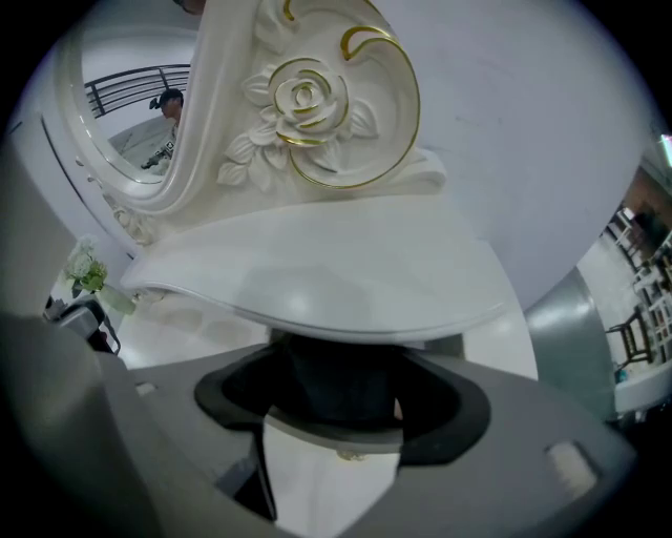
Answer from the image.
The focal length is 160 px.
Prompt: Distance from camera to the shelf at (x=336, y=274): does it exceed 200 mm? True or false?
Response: False

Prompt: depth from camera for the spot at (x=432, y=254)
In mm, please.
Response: Approx. 101 mm

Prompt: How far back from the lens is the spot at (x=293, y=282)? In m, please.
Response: Approx. 0.107 m

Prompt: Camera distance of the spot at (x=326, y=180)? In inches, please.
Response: Approx. 5.9 in

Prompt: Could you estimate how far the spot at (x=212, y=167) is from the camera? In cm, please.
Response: Approx. 13.6 cm

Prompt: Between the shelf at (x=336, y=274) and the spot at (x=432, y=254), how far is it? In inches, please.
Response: Approx. 2.7 in

